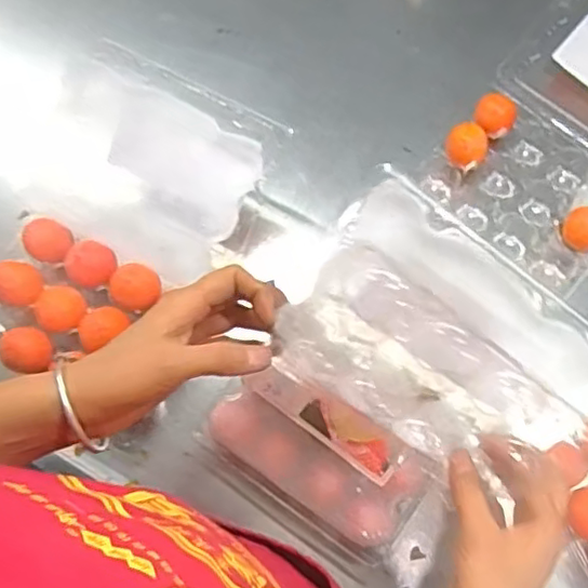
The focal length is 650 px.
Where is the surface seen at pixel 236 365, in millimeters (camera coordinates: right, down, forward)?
(-34, 47, 415)

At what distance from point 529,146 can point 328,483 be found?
39.7 cm

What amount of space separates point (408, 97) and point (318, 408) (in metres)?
0.360

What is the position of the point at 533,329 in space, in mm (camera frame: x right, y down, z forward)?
(170, 26, 445)

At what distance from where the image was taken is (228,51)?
2.472 ft

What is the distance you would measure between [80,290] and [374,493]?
324 mm

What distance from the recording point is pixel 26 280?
2.033 feet

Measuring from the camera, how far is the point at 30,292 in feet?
2.033

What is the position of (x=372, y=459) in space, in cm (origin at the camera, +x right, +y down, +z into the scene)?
(6.6, 13.7, 52.0)

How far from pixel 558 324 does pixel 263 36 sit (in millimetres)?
492

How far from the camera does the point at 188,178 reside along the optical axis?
628mm

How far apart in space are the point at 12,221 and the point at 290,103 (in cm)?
30.2

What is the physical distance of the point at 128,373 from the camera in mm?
398

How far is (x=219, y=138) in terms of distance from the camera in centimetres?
61.2

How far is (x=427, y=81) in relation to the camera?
71.3 cm

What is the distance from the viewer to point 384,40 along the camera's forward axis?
2.452ft

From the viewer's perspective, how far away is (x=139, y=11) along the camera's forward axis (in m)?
0.767
